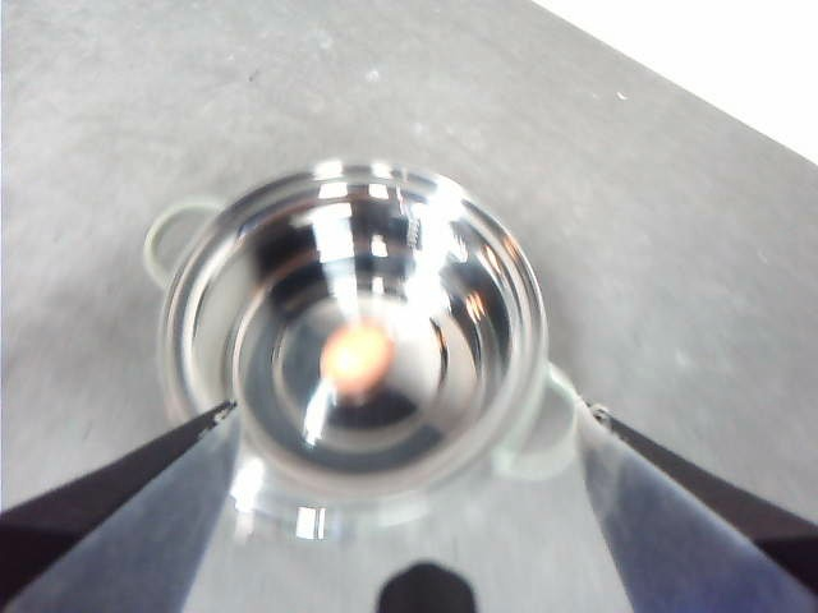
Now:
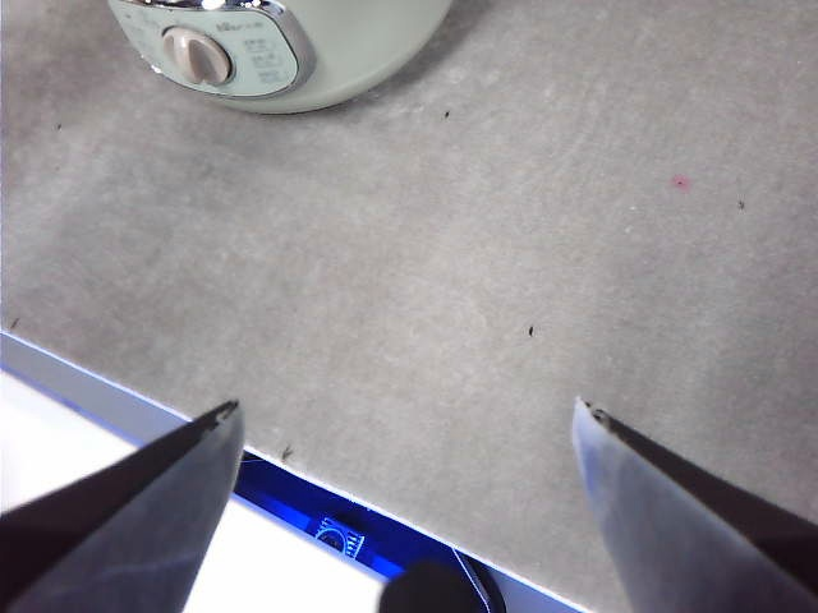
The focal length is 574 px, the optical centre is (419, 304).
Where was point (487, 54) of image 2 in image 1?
[513, 498]
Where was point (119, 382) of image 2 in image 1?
out of view
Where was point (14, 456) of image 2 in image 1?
out of view
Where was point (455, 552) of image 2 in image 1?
out of view
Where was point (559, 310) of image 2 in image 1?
out of view
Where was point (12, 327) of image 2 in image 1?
out of view
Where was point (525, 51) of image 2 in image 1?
[546, 509]
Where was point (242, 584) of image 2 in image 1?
out of view
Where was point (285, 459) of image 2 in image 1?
out of view
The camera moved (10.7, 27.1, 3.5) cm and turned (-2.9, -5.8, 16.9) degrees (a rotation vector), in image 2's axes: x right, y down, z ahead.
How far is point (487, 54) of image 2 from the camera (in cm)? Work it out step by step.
In image 1: (513, 498)
Lens distortion: small
Without the rotation = (513, 498) rotated by (2.9, 5.8, -16.9) degrees = (621, 427)
Shift in y = 427 - 54 = 373 px
Pixels from centre = 427 - 304 = 123 px
Depth = (focal length · move down - pixels from centre · move ahead) / shift = (574 · 27.1 - 123 · 3.5) / 373 = (15555.4 - 430.5) / 373 = 15124.9 / 373 = 40.5 cm
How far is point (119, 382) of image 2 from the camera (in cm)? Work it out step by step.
In image 1: out of view, so can't triangulate
Depth by eye ≈ 36.8 cm
